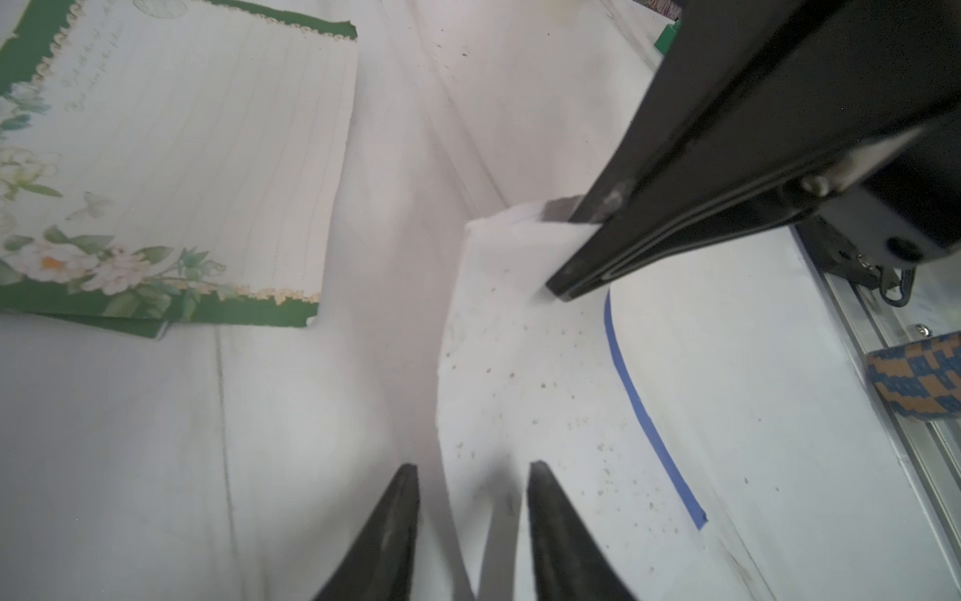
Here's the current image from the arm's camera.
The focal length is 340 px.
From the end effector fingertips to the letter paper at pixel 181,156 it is 6.0 inches.
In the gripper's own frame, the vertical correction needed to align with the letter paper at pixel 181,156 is 2.9 inches up.
